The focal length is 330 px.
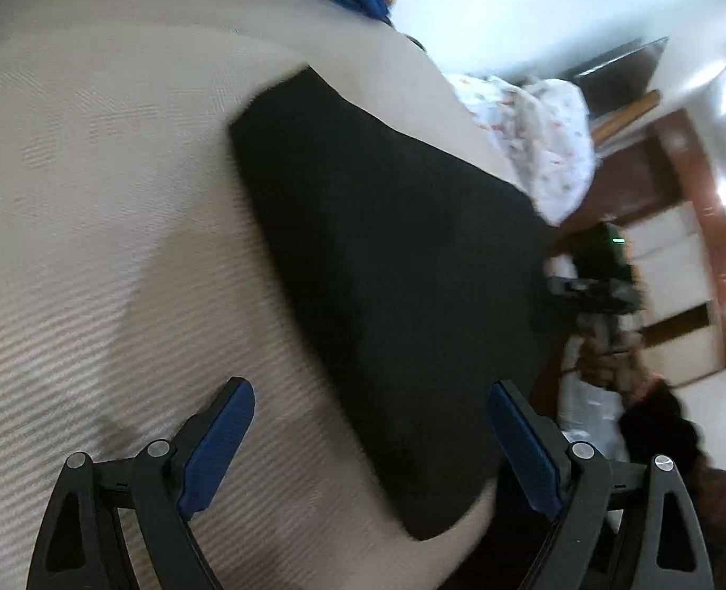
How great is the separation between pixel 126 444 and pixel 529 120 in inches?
43.96

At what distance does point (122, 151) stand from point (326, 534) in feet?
0.590

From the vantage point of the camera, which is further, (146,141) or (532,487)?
(146,141)

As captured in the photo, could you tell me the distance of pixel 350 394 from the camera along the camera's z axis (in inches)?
5.33

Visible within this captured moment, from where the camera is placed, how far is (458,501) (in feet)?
0.455

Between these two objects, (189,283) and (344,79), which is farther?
(344,79)

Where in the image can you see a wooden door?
(695, 209)

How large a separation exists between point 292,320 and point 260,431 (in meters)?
0.049

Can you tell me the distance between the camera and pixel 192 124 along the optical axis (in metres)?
0.124

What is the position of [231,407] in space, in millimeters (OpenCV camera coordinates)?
(-42, 36, 93)

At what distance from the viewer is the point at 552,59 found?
0.849 m

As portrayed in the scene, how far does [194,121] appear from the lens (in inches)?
4.92

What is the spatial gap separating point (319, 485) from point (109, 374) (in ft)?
0.297

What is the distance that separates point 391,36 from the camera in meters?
0.419

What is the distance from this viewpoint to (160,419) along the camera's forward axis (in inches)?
3.37

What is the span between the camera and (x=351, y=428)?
0.138 metres

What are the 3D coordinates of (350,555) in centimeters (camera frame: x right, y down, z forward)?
(-0.6, 11.7, 11.1)

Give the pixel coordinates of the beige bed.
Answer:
(77, 172)

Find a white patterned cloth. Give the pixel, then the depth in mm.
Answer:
[542,135], 806 mm

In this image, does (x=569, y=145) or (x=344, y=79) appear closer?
(x=344, y=79)
